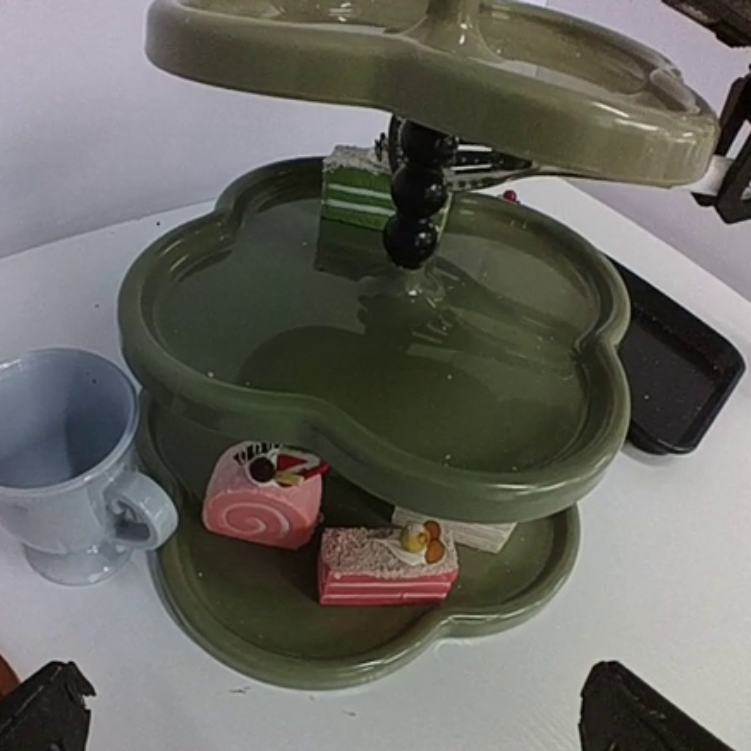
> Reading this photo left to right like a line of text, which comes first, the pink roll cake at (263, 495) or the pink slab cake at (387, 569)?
The pink roll cake
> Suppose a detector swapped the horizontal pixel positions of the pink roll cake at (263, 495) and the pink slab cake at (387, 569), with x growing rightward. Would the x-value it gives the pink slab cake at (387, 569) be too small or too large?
Too small
